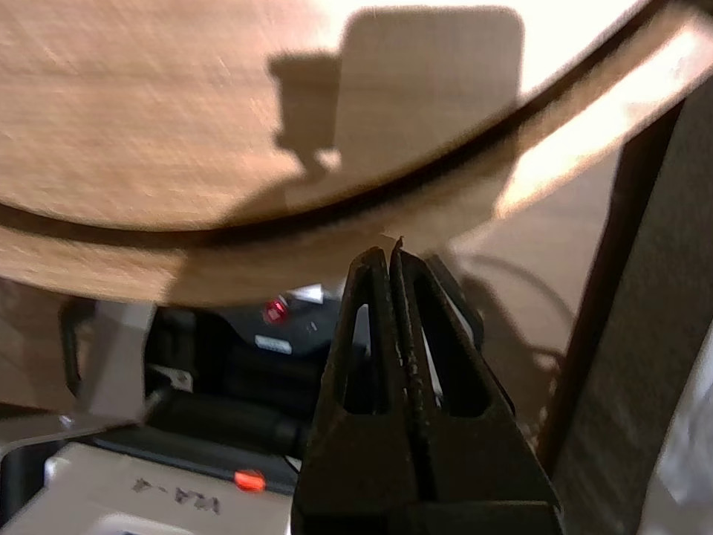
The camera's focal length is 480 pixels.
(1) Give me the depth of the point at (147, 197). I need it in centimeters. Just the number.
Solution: 17.1
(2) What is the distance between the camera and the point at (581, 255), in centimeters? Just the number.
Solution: 69.3
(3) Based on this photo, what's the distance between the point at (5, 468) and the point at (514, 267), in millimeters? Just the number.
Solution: 645
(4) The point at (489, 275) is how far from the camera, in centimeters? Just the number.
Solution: 73.4
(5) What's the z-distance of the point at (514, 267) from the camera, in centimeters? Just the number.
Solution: 71.9
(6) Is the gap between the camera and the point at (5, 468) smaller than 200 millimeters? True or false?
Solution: False.
